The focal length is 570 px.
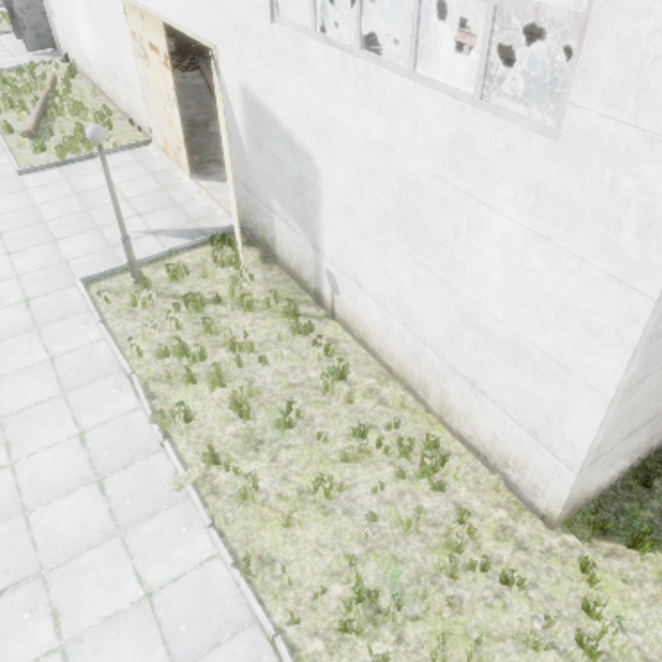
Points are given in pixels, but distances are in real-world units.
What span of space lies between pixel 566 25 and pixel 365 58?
56.6 ft

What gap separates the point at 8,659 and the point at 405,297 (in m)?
6.68

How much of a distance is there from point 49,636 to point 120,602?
2.70ft

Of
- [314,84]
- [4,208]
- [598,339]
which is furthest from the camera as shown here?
[4,208]

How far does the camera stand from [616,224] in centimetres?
515

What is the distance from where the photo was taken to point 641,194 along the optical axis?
4.84 metres

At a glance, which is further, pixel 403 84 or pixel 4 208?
pixel 4 208

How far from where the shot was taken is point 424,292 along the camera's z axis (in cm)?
811

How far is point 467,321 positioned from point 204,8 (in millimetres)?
7946

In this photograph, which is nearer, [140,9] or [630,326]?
[630,326]

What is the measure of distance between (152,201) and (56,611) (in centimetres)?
1014

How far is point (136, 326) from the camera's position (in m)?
10.9

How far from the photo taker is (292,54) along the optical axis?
8671 millimetres

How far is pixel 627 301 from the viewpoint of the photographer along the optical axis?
211 inches

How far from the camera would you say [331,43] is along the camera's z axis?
7824 millimetres

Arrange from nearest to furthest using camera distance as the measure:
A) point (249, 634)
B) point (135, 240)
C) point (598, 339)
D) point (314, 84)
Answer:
point (598, 339) < point (249, 634) < point (314, 84) < point (135, 240)

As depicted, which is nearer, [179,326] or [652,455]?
[652,455]

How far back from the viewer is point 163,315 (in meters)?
11.2

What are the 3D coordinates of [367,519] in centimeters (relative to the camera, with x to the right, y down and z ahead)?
(50, 255, 787)

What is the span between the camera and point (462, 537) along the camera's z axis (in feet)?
23.9

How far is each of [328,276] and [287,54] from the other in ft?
12.4

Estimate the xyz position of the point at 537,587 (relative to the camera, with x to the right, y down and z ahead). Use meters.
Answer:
(2.56, 3.16, 7.19)

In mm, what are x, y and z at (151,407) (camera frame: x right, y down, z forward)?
(-2940, 1223, 9432)
